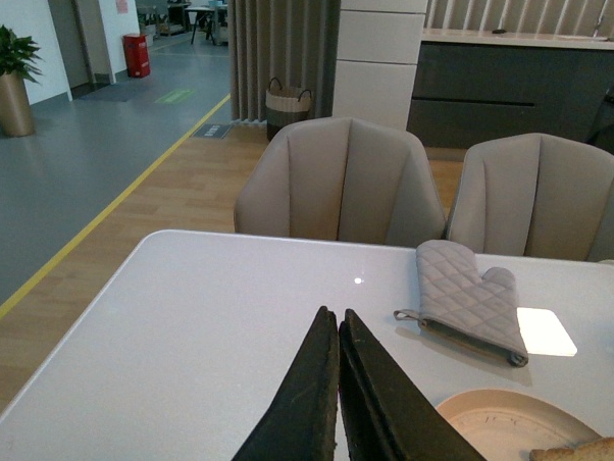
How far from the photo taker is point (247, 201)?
0.888 m

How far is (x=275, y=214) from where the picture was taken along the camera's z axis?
0.926m

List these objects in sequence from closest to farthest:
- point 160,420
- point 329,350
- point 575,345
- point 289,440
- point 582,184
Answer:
point 289,440
point 329,350
point 160,420
point 575,345
point 582,184

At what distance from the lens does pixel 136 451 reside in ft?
1.385

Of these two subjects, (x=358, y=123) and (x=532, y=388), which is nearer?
(x=532, y=388)

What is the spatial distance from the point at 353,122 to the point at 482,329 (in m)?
0.537

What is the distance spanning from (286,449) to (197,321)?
572 millimetres

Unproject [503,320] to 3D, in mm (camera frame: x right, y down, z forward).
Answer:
(274, 126, 569)

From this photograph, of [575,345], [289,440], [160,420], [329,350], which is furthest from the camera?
[575,345]

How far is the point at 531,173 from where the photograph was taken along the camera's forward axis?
890mm

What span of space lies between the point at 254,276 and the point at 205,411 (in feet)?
0.873

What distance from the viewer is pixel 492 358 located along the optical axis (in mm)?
547

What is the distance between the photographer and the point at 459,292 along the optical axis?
0.627 meters

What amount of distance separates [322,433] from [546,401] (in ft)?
1.642

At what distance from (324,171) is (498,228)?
15.84 inches

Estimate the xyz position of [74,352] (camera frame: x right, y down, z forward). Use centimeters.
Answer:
(-31.3, 16.5, 53.8)

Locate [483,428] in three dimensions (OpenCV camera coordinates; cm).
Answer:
(19.6, 22.0, 44.9)

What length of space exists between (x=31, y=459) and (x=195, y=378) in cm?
18.2

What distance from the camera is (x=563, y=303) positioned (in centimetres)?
65.5

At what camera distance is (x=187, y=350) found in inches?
21.55

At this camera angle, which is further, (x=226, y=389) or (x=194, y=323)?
(x=194, y=323)

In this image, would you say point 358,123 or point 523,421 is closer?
point 523,421

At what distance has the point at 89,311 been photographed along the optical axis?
0.608m
